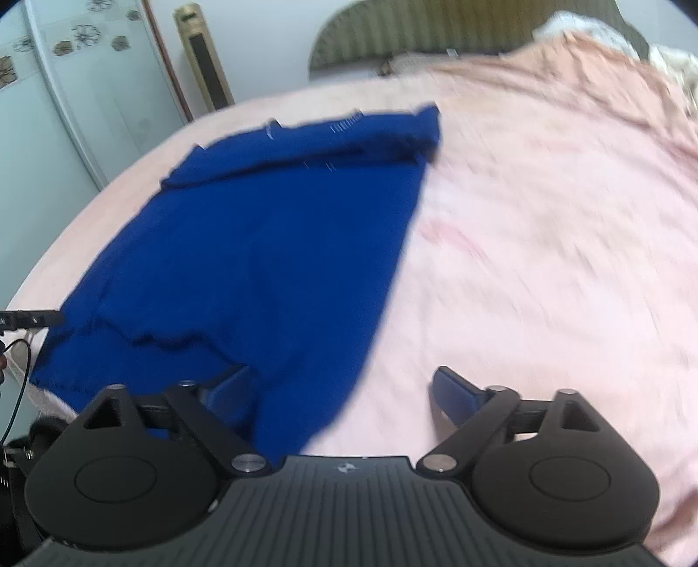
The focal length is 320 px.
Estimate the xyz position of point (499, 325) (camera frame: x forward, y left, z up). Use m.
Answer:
(0.175, -0.090, -0.019)

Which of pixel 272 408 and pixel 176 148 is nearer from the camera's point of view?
pixel 272 408

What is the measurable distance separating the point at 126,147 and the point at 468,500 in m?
1.568

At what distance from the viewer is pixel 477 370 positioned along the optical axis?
0.160m

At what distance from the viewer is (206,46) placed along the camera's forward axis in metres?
1.048

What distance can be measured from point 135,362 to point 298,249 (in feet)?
0.533

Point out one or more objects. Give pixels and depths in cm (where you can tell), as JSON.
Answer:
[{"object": "gold tower fan", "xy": [203, 66], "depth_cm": 111.0}, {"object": "white panel", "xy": [66, 87]}]

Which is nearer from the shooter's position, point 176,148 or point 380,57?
point 176,148

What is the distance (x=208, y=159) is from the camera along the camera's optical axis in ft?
1.593

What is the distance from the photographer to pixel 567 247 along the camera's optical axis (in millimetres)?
201

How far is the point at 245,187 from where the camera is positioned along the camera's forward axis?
1.231ft

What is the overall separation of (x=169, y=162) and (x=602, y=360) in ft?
2.519

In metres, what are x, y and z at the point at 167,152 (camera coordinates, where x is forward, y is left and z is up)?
(0.674, 0.444, 0.349)

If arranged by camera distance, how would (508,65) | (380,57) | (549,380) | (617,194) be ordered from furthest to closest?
1. (380,57)
2. (508,65)
3. (617,194)
4. (549,380)

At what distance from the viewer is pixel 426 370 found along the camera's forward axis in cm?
16.8

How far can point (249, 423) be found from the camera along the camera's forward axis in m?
0.166

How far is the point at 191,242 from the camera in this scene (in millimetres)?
313

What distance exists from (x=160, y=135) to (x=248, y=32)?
68.0cm
